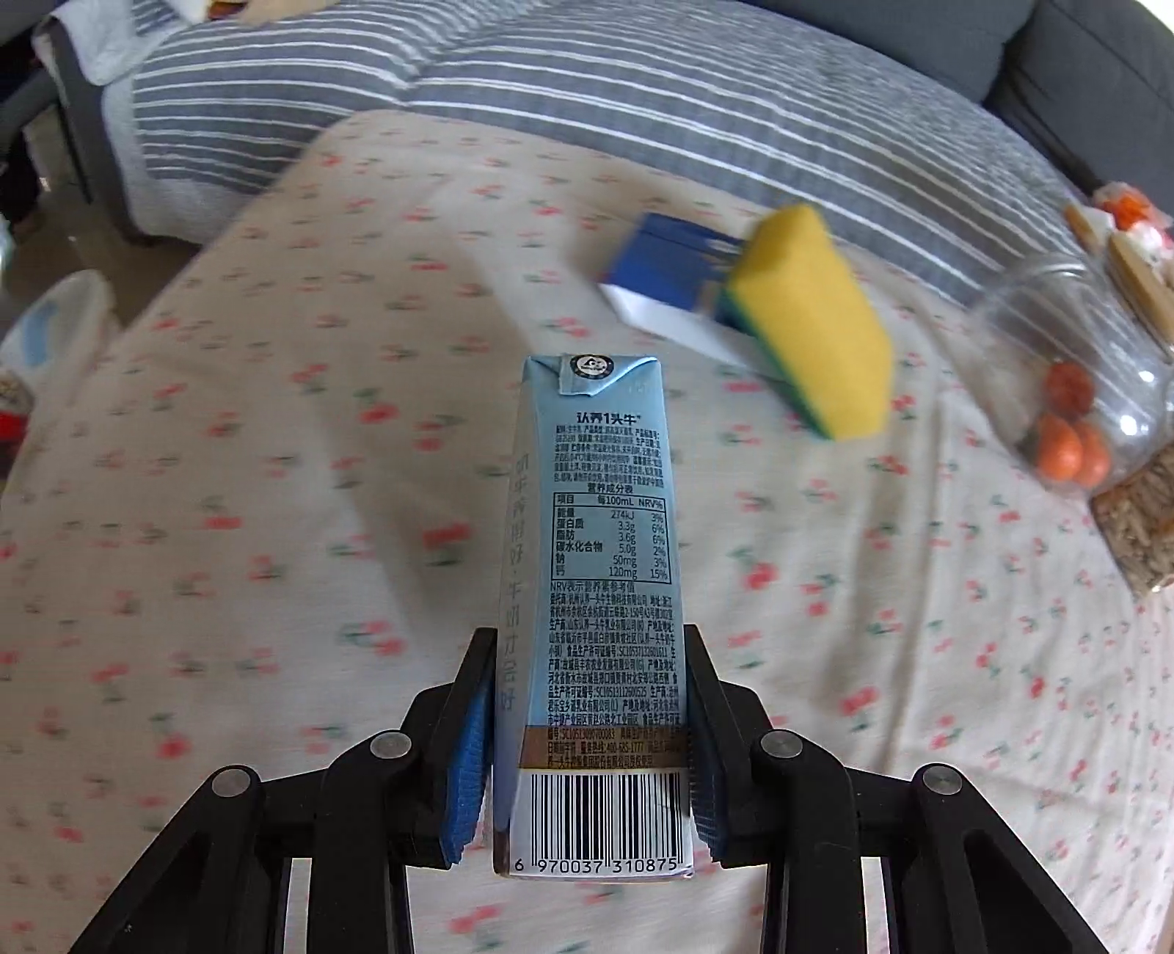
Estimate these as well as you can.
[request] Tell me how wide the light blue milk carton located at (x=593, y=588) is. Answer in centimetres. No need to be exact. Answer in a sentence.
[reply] The width across the light blue milk carton located at (x=593, y=588) works out to 4 centimetres.
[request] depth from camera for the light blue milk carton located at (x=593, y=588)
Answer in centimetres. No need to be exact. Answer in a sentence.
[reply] Relative to the camera, the light blue milk carton located at (x=593, y=588) sits at a depth of 10 centimetres.
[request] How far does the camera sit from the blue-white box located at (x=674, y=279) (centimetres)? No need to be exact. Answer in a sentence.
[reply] The blue-white box located at (x=674, y=279) appears at a camera distance of 21 centimetres.
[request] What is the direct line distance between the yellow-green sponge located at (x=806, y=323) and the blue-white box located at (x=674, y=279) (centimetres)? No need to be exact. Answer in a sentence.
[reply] The 3D distance between the yellow-green sponge located at (x=806, y=323) and the blue-white box located at (x=674, y=279) comes to 7 centimetres.
